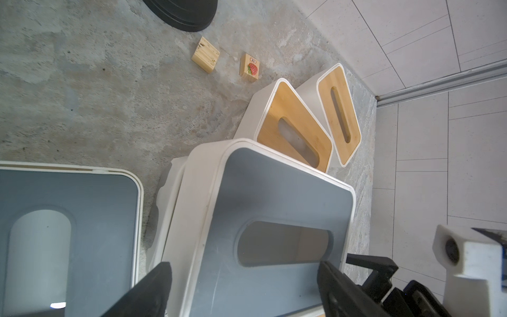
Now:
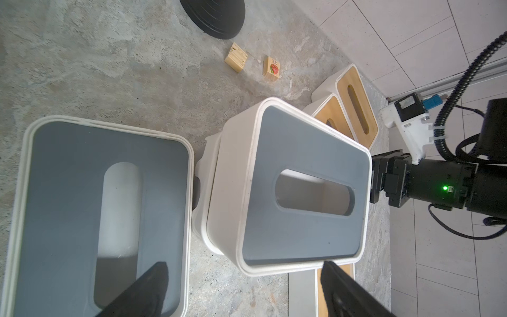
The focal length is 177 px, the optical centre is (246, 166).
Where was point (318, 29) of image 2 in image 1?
[307, 21]
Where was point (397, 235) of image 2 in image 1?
[376, 236]
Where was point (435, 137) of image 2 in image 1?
moved
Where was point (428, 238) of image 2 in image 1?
[405, 240]
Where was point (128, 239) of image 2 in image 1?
[66, 283]
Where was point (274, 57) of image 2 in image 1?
[253, 54]
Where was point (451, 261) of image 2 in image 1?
[424, 263]
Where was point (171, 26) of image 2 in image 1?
[119, 14]
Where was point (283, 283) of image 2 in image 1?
hidden
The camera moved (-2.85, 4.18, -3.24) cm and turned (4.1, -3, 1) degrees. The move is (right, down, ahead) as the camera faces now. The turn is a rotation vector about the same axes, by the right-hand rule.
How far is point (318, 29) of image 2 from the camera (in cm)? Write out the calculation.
Match in image 1: (307, 21)
Lens distortion: small, but non-square pixels can throw off triangulation
Depth by eye ≈ 46.0 cm
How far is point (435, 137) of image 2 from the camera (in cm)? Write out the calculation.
Match in image 1: it moved, so can't triangulate
Depth by eye ≈ 27.0 cm
